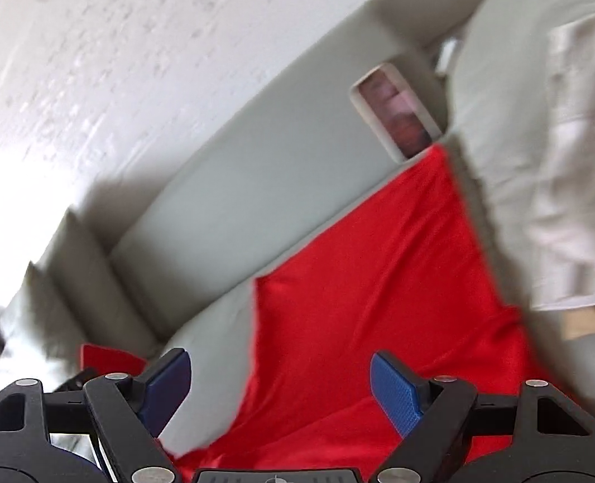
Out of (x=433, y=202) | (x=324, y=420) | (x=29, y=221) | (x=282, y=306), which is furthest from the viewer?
(x=29, y=221)

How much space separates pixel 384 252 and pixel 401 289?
8.6cm

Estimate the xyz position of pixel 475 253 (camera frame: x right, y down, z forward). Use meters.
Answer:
(0.186, 0.010, 0.407)

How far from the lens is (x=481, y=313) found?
0.341 m

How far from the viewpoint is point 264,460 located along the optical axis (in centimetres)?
39.5

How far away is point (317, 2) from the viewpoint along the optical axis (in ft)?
2.337

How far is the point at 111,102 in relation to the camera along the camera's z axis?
88.7 cm

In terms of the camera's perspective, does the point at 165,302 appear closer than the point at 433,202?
No

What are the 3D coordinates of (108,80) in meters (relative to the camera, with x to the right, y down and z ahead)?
(-0.434, -0.382, 0.851)

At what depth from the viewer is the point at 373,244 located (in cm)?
57.7

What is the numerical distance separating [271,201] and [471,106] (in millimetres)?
429

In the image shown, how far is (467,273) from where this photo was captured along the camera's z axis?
39.6 centimetres

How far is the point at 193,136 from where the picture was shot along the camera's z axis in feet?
3.034

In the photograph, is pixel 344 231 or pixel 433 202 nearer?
pixel 433 202

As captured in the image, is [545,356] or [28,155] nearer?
[545,356]

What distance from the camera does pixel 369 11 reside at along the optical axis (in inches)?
24.79

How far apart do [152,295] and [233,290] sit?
31.5 cm

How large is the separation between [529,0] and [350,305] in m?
0.494

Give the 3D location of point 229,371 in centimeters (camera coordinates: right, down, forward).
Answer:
(-10.8, 20.6, 63.5)

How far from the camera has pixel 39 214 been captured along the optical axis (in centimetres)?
112.6

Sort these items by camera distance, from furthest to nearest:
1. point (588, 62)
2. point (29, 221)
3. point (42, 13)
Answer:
point (29, 221) → point (42, 13) → point (588, 62)

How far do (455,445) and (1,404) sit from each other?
95 mm

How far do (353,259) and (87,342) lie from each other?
786 millimetres
